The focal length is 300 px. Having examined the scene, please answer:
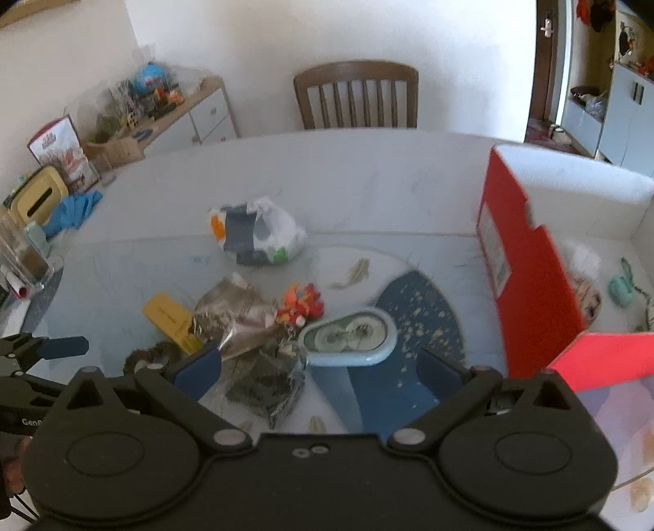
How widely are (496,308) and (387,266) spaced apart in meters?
0.117

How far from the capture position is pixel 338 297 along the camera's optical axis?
28.9 centimetres

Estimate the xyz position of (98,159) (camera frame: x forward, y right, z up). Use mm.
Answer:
(565, -550, 298)

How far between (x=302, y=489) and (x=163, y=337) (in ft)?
0.958

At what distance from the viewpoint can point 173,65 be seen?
94.6 centimetres

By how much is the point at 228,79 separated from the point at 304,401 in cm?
126.1

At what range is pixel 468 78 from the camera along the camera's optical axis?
0.884 metres

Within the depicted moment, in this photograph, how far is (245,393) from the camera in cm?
21.8

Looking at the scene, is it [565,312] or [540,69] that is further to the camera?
[540,69]

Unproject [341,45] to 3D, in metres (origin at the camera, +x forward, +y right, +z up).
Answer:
(0.878, 0.081, 0.861)

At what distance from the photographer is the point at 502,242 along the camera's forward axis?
0.777 ft

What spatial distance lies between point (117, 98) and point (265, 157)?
0.806 m

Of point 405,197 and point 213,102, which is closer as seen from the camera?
point 405,197

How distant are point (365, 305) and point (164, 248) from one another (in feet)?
0.936

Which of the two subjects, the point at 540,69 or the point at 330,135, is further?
the point at 540,69

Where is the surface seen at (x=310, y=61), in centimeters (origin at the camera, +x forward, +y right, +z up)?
(94.2, -3.6, 82.8)

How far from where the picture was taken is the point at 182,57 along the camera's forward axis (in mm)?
927

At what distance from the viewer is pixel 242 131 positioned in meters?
1.208

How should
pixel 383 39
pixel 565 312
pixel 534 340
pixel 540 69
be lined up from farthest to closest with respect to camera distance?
pixel 540 69, pixel 383 39, pixel 534 340, pixel 565 312

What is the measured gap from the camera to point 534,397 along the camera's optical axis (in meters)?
0.064

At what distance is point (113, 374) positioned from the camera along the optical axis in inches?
10.36

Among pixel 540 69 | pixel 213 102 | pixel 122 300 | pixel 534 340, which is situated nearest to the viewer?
pixel 534 340

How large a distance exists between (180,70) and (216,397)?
4.166 feet
